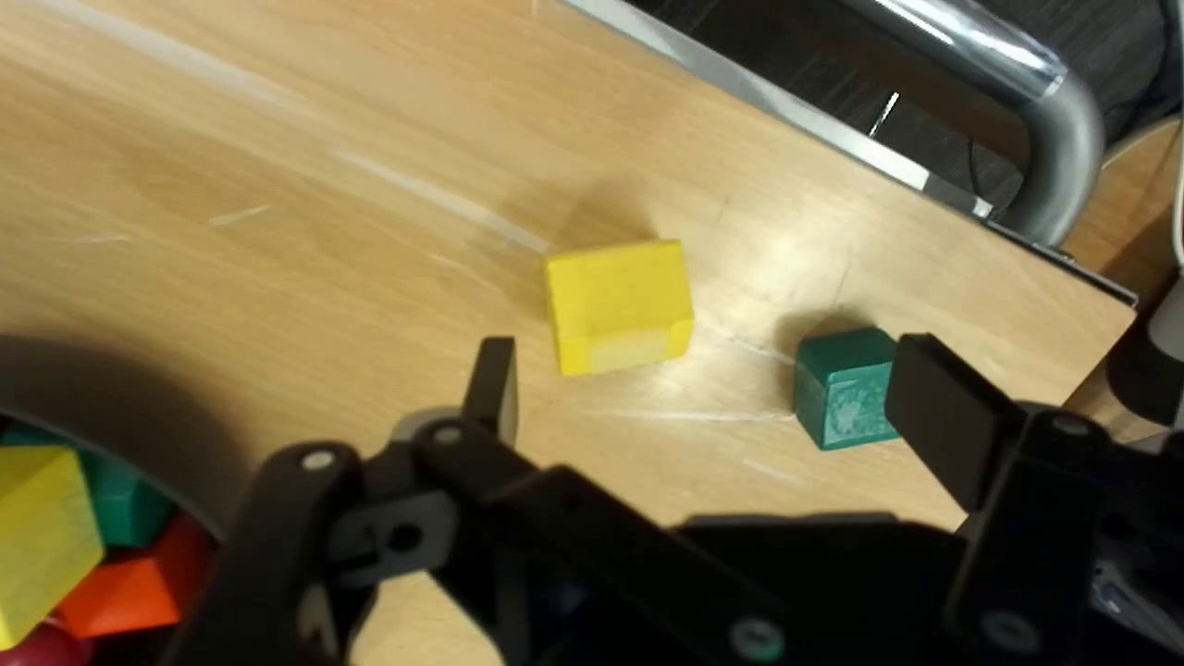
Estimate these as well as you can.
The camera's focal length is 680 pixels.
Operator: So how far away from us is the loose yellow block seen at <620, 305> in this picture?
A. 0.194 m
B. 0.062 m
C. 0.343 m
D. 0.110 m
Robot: A
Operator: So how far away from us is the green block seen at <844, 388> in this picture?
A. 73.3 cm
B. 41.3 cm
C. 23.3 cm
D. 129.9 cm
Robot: C
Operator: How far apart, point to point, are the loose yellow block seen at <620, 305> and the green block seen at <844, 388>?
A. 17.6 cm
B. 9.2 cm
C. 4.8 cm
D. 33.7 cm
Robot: B
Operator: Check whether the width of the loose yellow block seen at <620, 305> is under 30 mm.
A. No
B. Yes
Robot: A
